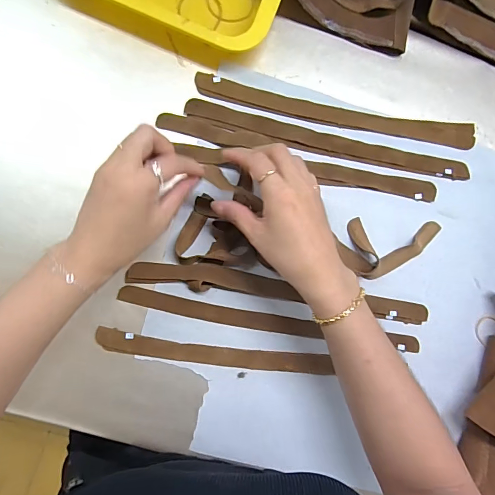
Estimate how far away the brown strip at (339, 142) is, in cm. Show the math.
Endpoints: (184, 107), (469, 176)
Actual span ≈ 32.4 cm
Apparent span = √((469 − 184)² + (176 − 107)²) = 293 px
Focal length ≈ 370 px
Distance = focal length × actual span ÷ apparent span = 370 × 32.4 ÷ 293 = 40.9 cm
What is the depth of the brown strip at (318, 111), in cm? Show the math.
Endpoints: (196, 86), (476, 139)
Actual span ≈ 31.9 cm
Apparent span = √((476 − 196)² + (139 − 86)²) = 285 px
Distance = focal length × actual span ÷ apparent span = 370 × 31.9 ÷ 285 = 41.4 cm
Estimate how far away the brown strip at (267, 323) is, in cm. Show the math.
Endpoints: (119, 294), (419, 349)
Actual span ≈ 32.3 cm
Apparent span = √((419 − 119)² + (349 − 294)²) = 305 px
Distance = focal length × actual span ÷ apparent span = 370 × 32.3 ÷ 305 = 39.2 cm
